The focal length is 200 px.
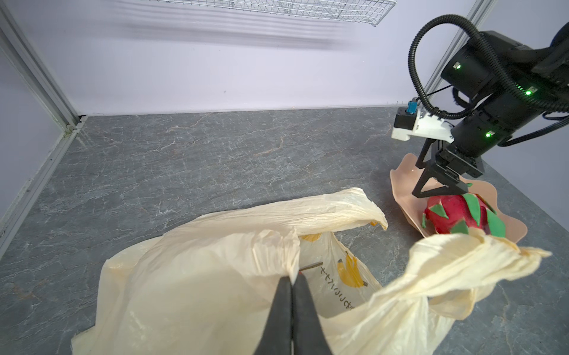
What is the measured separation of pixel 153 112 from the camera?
1.864 ft

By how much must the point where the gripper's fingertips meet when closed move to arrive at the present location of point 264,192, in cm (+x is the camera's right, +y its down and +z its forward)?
(-5.1, -1.6, 34.4)

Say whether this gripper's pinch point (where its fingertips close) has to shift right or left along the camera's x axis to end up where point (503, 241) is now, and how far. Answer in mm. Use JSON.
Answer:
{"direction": "right", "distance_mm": 113}

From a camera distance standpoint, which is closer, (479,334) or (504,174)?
(479,334)

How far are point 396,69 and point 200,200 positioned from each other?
29.96 inches

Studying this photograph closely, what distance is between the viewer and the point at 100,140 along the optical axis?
47.5cm

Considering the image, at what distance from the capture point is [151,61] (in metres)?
0.505

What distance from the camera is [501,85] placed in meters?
0.249

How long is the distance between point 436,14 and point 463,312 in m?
0.827

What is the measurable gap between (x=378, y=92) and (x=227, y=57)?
551mm

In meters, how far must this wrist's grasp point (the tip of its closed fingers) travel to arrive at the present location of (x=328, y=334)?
0.033

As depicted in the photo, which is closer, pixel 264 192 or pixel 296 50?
pixel 264 192

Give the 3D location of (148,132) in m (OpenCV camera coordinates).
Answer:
(-0.358, -0.102, 0.511)

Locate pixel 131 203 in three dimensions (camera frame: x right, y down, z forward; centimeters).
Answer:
(-29.9, 5.1, 38.2)

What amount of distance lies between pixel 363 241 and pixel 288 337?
0.369 metres

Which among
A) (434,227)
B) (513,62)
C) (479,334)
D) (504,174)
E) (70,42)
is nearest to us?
(513,62)

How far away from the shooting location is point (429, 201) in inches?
16.10

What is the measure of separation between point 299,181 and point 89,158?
467 millimetres

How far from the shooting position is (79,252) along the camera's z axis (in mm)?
317

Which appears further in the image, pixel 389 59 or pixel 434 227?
pixel 389 59

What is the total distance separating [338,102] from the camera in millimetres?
742

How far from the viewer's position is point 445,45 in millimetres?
700

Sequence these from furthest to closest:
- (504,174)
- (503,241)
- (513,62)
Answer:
(504,174) > (513,62) > (503,241)

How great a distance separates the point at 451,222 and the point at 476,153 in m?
0.126

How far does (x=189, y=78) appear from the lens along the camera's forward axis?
0.553 metres

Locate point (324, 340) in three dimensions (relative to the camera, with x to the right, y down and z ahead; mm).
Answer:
(11, 47, 60)

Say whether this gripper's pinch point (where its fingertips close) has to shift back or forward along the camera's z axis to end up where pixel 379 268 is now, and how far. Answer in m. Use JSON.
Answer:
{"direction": "forward", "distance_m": 0.268}
